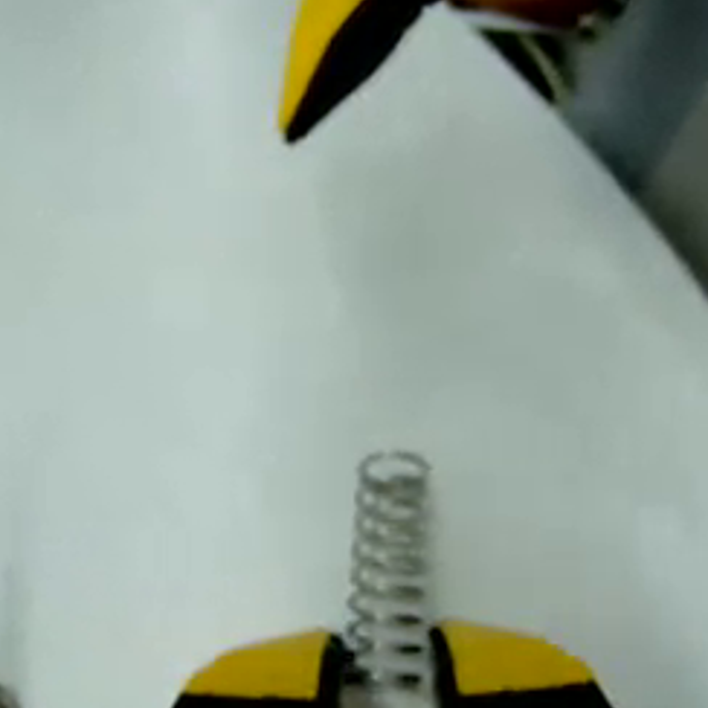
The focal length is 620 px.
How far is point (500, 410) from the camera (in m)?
0.154
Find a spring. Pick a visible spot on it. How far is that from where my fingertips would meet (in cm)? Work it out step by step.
Where the fingertips would meet: at (388, 633), depth: about 11.6 cm
Spring: at (393, 535), depth: about 12.9 cm
Ahead = object depth - fingertip depth = 12.9 - 11.6 = 1.3 cm
Right of the fingertips: about 0.1 cm
Down from the fingertips: about -1.7 cm
Distance = sqrt(ahead^2 + right^2 + down^2) = sqrt(1.3^2 + 0.1^2 + (-1.7)^2) = 2.1 cm
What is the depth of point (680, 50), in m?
0.193
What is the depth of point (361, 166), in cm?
22.5
